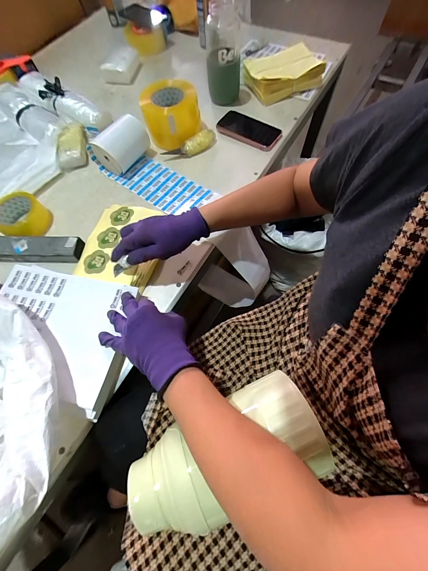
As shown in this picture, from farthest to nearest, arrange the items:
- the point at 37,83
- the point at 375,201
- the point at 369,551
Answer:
the point at 37,83 > the point at 375,201 > the point at 369,551

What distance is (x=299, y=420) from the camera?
12.18 inches

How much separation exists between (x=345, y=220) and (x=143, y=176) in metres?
0.488

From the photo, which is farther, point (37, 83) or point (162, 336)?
point (37, 83)

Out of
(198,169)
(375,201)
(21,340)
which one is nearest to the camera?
(375,201)

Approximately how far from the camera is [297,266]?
2.577 ft

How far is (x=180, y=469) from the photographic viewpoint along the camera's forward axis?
1.033 feet

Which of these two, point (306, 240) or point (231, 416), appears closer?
point (231, 416)

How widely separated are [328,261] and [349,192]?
77 millimetres

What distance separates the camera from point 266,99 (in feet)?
2.162

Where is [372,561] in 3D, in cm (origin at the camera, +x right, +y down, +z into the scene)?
(11.4, 19.8, 17.6)

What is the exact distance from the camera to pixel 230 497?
22.4 cm

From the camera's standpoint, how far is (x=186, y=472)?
31.3 cm

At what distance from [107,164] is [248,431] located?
627mm

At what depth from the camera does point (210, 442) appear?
240 millimetres

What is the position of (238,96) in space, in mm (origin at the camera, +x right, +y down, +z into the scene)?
(72, -553, 718)

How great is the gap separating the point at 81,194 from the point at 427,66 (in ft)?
5.918

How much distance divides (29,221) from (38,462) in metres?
0.454

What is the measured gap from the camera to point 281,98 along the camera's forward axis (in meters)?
0.669

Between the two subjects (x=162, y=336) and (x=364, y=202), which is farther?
(x=162, y=336)

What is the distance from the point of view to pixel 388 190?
0.232 metres

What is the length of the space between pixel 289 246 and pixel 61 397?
0.626 meters

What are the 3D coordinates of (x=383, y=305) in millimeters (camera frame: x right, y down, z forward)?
(156, 19, 227)
